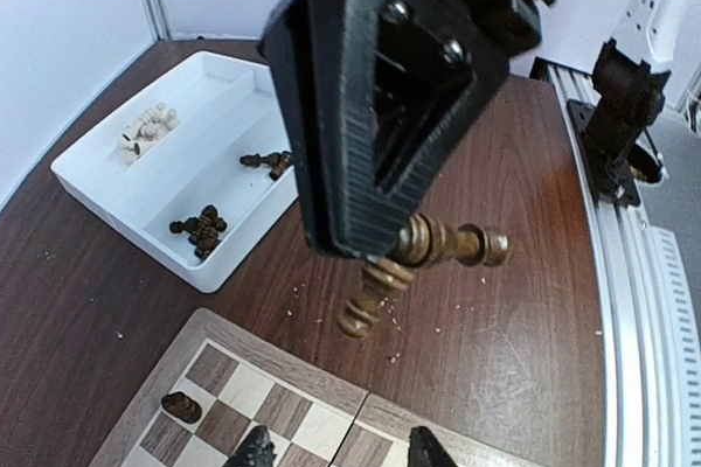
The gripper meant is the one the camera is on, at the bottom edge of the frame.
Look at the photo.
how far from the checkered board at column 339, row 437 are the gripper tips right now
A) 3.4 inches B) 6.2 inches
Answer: B
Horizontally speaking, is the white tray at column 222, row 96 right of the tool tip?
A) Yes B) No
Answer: B
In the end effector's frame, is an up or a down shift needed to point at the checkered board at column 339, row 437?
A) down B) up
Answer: A
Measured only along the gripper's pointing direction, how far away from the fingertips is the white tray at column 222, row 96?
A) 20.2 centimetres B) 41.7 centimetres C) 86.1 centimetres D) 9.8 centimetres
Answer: B
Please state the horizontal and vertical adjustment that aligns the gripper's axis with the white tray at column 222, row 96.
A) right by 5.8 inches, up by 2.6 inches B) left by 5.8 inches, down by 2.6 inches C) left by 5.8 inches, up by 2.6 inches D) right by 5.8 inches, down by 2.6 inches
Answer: C
